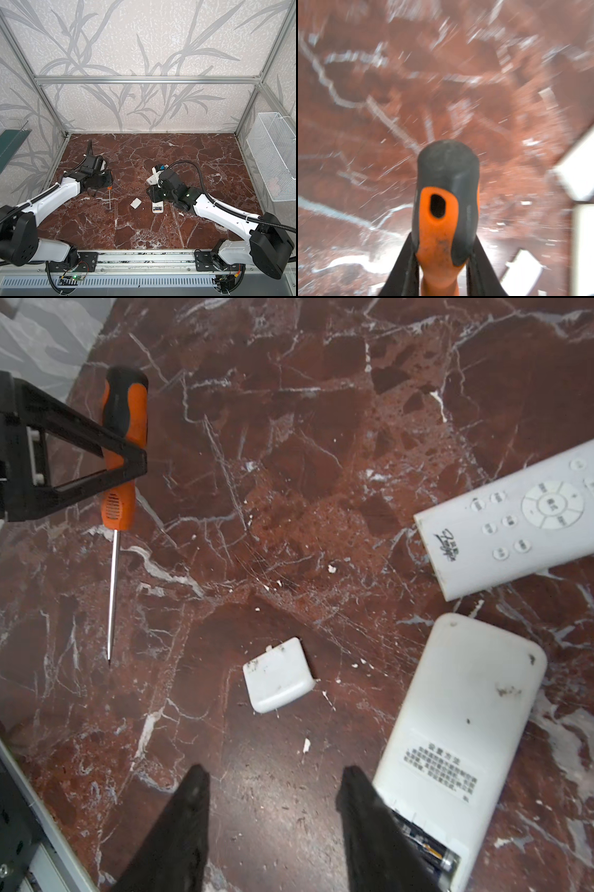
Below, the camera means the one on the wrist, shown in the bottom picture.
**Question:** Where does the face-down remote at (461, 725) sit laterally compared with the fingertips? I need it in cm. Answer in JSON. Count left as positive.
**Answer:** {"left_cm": -10}

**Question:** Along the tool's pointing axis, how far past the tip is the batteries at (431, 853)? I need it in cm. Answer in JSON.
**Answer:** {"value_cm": 4}

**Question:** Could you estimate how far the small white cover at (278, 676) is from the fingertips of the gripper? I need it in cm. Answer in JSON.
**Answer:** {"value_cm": 16}

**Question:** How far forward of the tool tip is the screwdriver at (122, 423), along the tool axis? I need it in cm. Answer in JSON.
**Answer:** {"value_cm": 19}

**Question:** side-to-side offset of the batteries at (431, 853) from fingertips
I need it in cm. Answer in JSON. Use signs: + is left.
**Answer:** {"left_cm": -8}

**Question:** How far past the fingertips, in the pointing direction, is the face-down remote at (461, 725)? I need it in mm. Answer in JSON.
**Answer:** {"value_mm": 70}

